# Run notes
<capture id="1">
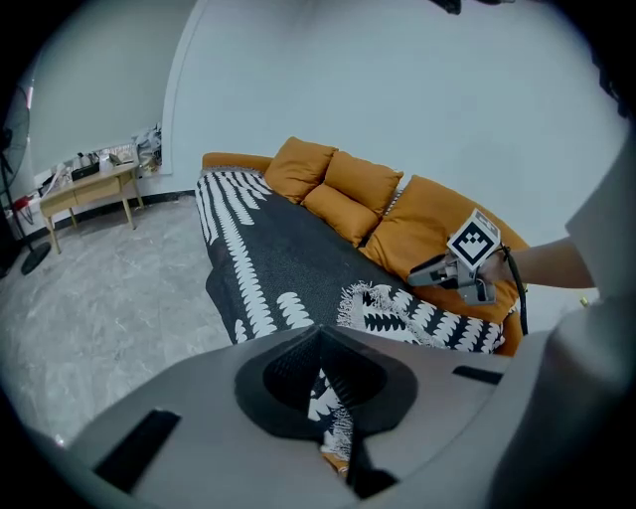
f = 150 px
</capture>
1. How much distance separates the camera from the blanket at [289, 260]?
390 millimetres
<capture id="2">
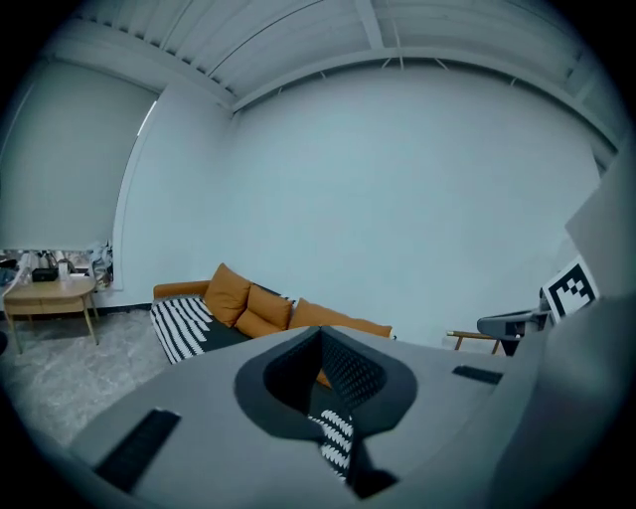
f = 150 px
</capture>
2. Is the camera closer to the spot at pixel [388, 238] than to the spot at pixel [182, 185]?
Yes
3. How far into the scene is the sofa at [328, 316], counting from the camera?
730 millimetres
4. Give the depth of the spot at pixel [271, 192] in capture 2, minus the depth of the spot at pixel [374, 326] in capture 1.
819 millimetres
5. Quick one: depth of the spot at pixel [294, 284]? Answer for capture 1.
336 millimetres
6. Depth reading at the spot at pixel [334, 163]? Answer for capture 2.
891 millimetres
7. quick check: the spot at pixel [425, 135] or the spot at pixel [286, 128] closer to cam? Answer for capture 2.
The spot at pixel [425, 135]
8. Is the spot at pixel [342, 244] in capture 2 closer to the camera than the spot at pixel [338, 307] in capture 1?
No
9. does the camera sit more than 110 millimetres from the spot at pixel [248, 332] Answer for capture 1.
Yes
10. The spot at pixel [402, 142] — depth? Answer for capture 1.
504 millimetres
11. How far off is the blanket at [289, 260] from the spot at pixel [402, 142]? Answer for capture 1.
671 millimetres
